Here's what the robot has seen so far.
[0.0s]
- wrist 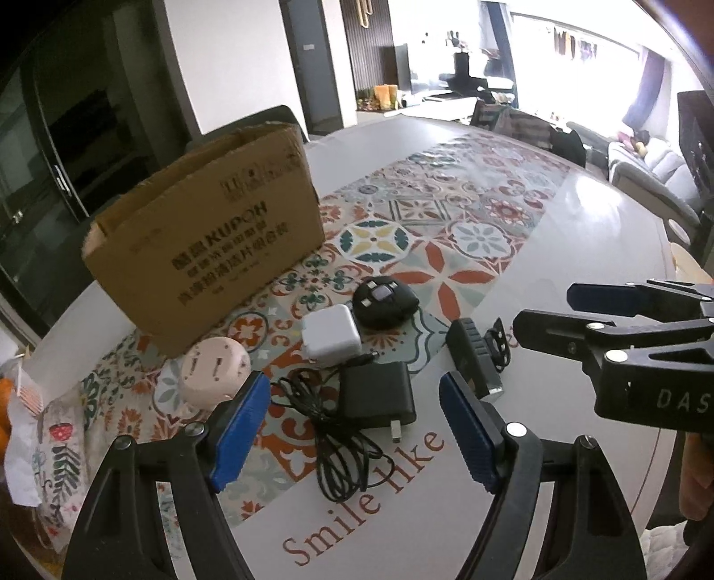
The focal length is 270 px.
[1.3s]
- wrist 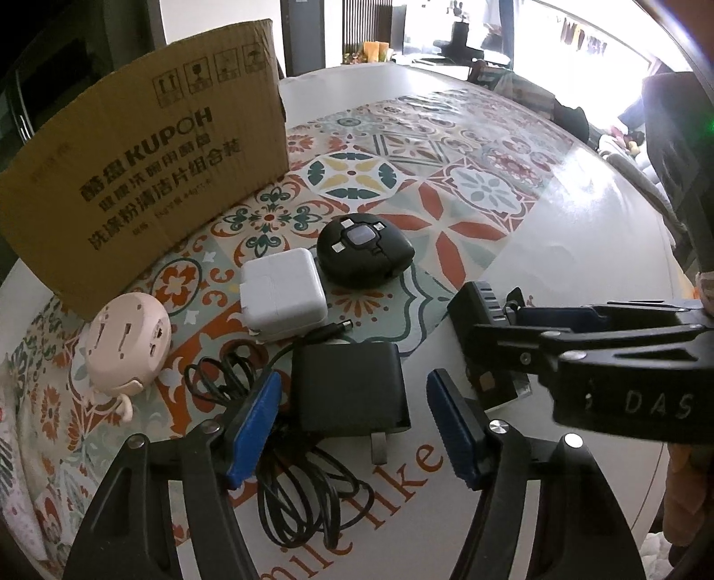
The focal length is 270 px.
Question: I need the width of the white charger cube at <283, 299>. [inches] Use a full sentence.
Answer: Width-wise, the white charger cube at <283, 299> comes in at 1.7 inches.

